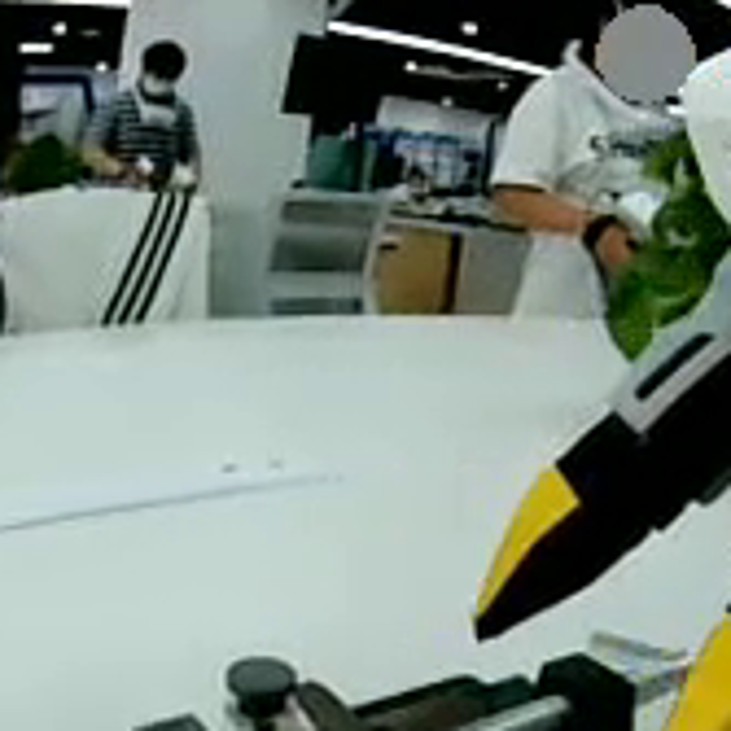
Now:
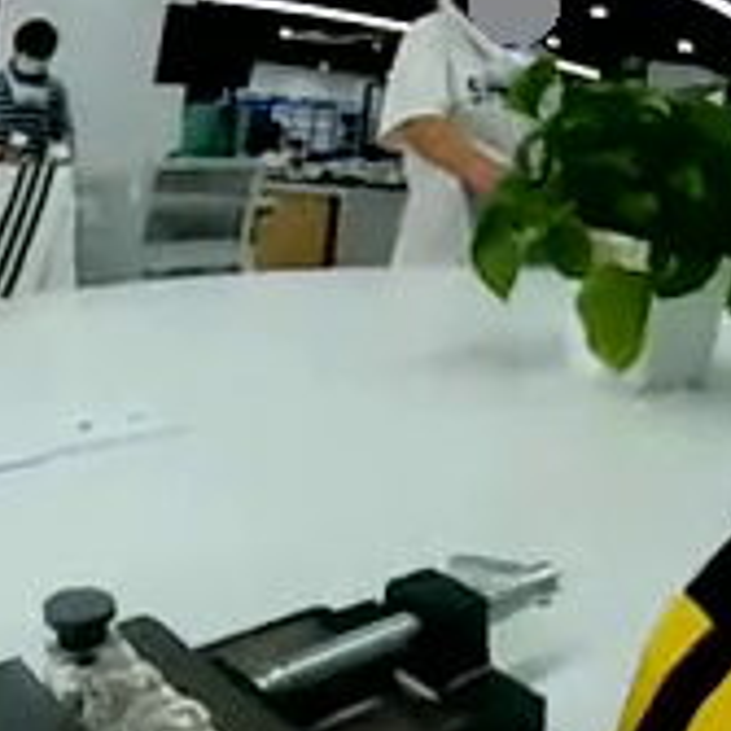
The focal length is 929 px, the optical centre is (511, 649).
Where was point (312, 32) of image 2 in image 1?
[437, 68]
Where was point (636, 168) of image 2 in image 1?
out of view
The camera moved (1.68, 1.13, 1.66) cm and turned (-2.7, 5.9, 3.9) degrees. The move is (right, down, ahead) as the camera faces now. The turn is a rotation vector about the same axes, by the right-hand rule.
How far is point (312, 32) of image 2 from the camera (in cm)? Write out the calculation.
Same point in image 1: (437, 68)
Lens distortion: too large to triangulate
Depth ≈ 483.0 cm
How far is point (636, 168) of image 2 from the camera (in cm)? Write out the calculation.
Same point in image 1: out of view, so can't triangulate
Depth ≈ 66.9 cm
